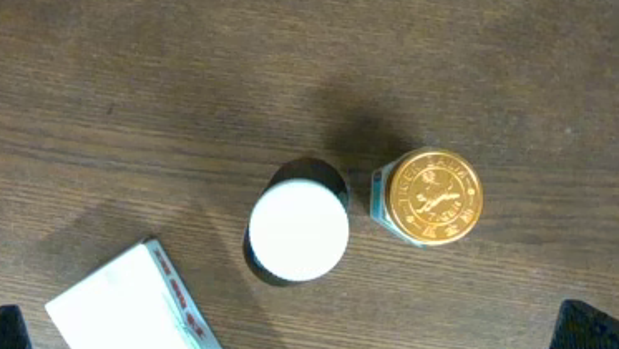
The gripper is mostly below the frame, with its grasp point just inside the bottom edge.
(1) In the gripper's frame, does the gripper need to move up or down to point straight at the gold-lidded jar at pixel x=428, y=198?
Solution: down
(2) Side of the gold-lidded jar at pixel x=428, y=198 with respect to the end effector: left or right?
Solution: right
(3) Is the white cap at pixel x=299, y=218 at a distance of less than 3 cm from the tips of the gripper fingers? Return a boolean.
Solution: False
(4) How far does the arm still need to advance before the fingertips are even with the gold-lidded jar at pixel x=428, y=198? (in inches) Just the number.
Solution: 4.6
